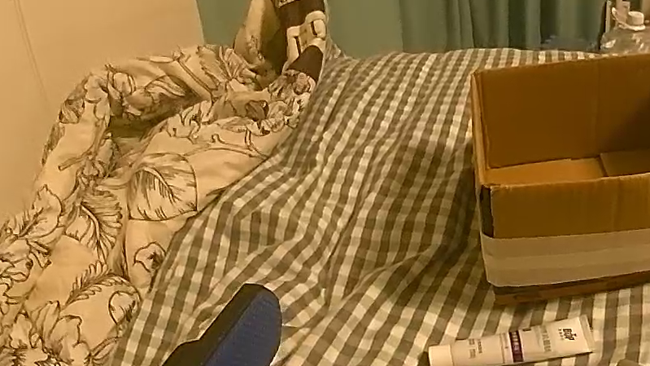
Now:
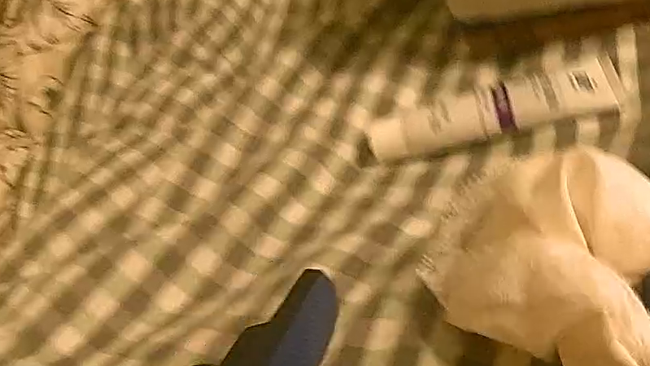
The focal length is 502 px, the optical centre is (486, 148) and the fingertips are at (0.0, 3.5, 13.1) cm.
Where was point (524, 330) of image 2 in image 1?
out of view
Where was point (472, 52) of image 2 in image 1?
[497, 302]
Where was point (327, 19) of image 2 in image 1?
[395, 261]
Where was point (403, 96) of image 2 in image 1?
[450, 330]
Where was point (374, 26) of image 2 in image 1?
[429, 272]
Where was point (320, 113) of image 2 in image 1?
[395, 335]
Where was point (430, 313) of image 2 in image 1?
out of view
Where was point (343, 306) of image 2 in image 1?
out of view
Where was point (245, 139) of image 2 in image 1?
[344, 346]
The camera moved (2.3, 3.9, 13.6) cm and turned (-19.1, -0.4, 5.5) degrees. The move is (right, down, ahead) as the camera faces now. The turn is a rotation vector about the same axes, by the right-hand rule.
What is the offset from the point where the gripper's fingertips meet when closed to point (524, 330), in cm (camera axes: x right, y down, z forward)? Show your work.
Same point in image 1: out of view, so can't triangulate
Depth by eye ~ 10.3 cm
Right of the camera ~ 0.8 cm
Down from the camera ~ 3.9 cm
From the fingertips = (right, down, depth) - fingertips = (0.8, 3.9, 10.3) - (0.0, 3.5, 13.1) = (0.8, 0.4, -2.8) cm
Would the fingertips close on that exact spot? maybe
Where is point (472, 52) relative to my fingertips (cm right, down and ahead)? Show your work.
Same point in image 1: (497, 302)
Lens distortion: too large to triangulate
Depth by eye ~ 25.6 cm
Right of the camera = (x - centre x) * depth / focal length = (472 - 486) * 25.6 / 502 = -0.7 cm
Down from the camera = (y - centre y) * depth / focal length = (52 - 148) * 25.6 / 502 = -4.9 cm
From the fingertips = (right, down, depth) - fingertips = (-0.7, -4.9, 25.6) - (0.0, 3.5, 13.1) = (-0.7, -8.4, 12.5) cm
Would the fingertips close on that exact spot? no
